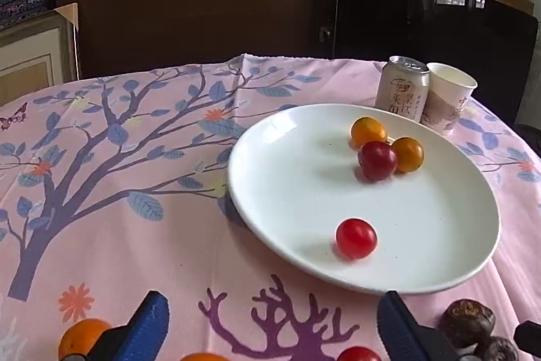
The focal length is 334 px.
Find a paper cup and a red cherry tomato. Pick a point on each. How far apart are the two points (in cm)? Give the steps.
Paper cup: at (448, 98), depth ≈ 36.3 cm
Red cherry tomato: at (355, 238), depth ≈ 23.6 cm
Offset in the image plane ≈ 22.9 cm
Depth offset = 36.3 - 23.6 = 12.7 cm
Total distance = √(offset in the image plane² + depth offset²) = √(22.9² + 12.7²) = 26.2 cm
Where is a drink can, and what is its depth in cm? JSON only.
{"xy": [403, 87], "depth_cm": 35.8}
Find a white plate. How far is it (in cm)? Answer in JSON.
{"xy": [277, 158], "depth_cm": 32.7}
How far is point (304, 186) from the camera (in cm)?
30.8
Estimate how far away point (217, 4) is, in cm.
90.6
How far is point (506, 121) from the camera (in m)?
1.202
